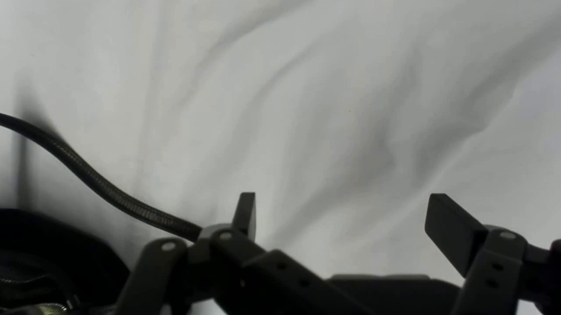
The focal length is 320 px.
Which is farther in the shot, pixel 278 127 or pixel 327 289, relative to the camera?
pixel 278 127

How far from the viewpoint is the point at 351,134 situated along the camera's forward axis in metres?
0.252

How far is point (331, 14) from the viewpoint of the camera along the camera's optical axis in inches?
9.20

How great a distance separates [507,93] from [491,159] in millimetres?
49

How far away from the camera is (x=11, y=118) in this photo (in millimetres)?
257

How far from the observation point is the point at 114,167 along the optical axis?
0.929ft

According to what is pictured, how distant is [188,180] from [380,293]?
0.218 m

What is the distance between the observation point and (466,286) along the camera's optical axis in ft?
0.272

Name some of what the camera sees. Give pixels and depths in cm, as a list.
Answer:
- bag [43,245]: 26.3 cm

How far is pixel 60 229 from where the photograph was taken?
0.937ft

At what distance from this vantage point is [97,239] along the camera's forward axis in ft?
0.990

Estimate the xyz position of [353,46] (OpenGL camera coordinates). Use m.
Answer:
(0.053, 0.083, -0.237)

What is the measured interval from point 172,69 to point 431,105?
20.2 cm

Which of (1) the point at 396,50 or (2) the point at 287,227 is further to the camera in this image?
(2) the point at 287,227

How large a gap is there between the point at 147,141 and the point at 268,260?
0.710 ft

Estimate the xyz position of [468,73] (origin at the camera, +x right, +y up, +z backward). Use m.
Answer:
(0.134, 0.062, -0.232)

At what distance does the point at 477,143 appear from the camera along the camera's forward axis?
0.242 meters

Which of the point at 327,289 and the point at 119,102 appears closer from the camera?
the point at 327,289
